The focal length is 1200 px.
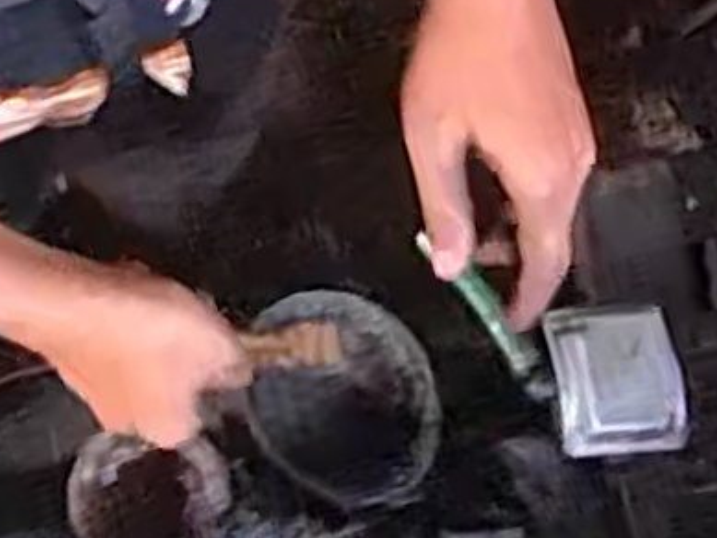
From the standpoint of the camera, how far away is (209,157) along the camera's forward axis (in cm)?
77.9

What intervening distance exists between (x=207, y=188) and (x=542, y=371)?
0.238 metres

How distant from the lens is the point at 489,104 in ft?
1.542

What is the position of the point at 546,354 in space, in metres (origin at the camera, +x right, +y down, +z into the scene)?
(0.111, 0.050, 0.752)

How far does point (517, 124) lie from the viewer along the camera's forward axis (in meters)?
0.473

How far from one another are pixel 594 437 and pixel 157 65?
0.357 metres

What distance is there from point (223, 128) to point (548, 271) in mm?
334

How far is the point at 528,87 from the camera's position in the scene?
1.535ft

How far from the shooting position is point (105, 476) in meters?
0.685

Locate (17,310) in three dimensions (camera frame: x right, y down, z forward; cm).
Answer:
(-12.8, 1.6, 44.4)

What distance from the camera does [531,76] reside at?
1.531ft

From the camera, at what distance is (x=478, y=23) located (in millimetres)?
459

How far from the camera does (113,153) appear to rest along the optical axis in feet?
2.473

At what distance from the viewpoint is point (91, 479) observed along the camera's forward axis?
0.677 metres

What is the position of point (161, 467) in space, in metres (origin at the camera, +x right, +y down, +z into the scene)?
(-0.113, 0.112, 0.687)
